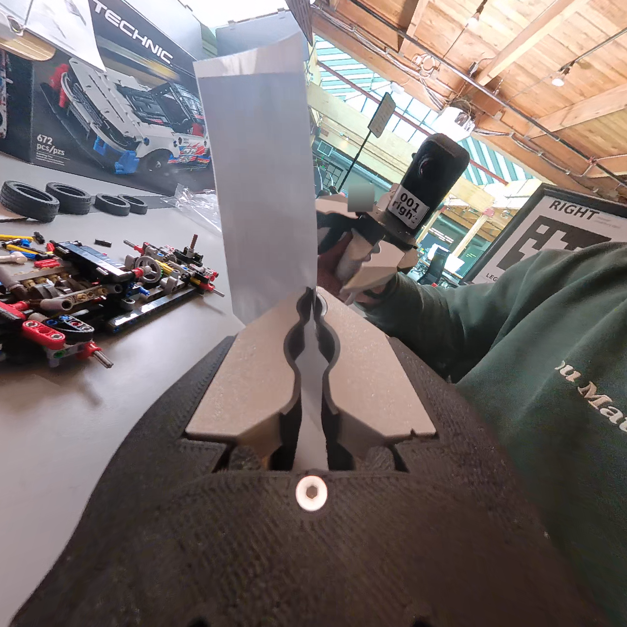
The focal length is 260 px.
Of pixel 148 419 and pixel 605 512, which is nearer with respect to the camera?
pixel 148 419

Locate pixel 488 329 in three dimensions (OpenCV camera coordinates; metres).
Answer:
(0.260, 0.024, 0.391)

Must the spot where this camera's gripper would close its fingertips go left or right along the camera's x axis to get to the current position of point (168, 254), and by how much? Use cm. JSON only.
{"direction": "left", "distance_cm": 17.3}

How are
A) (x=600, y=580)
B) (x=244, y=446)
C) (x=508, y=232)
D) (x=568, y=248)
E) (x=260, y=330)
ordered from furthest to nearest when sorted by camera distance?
1. (x=508, y=232)
2. (x=568, y=248)
3. (x=600, y=580)
4. (x=260, y=330)
5. (x=244, y=446)

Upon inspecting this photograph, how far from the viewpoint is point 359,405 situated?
7.1 centimetres

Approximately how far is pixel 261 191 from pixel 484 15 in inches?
195.43

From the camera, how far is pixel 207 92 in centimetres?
12.4

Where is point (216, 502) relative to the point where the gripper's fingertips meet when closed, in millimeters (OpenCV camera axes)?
(-18, 49, -104)

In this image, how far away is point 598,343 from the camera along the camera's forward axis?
23.7 centimetres

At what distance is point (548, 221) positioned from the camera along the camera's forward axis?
64.8 cm

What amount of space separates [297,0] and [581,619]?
66.3cm

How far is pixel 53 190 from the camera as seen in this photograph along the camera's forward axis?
325 mm

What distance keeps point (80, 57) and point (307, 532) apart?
539 mm

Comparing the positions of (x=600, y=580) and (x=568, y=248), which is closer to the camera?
(x=600, y=580)

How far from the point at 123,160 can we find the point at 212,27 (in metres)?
0.365

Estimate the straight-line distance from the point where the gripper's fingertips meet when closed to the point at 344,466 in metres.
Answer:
0.147

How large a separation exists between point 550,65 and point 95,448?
5275mm

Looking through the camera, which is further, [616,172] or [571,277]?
[616,172]

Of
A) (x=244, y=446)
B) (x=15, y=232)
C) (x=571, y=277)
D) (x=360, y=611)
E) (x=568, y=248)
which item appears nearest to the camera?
(x=360, y=611)

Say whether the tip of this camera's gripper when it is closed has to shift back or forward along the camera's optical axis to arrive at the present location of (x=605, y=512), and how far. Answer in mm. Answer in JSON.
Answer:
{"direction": "forward", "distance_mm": 30}

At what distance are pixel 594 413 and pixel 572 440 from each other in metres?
0.028

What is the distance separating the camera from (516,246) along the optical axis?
69.2 centimetres

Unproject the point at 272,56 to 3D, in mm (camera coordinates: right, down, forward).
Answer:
(-15, -93, 95)

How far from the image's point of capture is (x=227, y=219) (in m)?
0.152

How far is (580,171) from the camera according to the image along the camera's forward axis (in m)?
4.172

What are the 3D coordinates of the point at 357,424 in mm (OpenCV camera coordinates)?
(11, 28, 67)

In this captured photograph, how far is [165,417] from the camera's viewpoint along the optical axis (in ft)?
0.222
